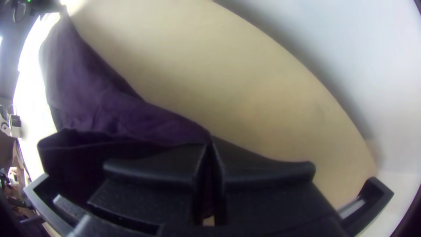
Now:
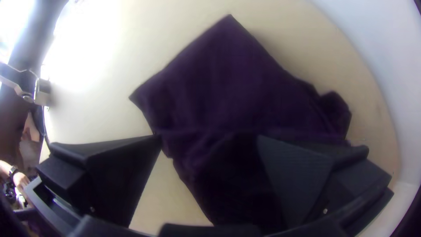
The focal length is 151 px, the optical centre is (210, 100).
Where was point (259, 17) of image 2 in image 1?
[131, 34]
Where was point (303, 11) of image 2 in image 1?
[187, 6]
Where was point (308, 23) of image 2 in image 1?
[189, 20]
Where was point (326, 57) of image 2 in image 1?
[208, 58]
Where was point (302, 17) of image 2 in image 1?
[183, 15]
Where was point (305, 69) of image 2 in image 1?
[170, 83]
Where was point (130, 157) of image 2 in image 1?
on the gripper
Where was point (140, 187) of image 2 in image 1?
on the gripper
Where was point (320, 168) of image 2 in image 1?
on the gripper
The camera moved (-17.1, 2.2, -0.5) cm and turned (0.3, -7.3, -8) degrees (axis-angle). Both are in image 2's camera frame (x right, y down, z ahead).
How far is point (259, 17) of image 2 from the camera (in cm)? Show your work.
Same point in image 1: (131, 34)
Lens distortion: too large to triangulate
Depth: about 22.2 cm
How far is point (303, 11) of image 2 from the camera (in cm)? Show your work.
Same point in image 1: (187, 6)
Lens distortion: too large to triangulate
Depth: about 21.6 cm
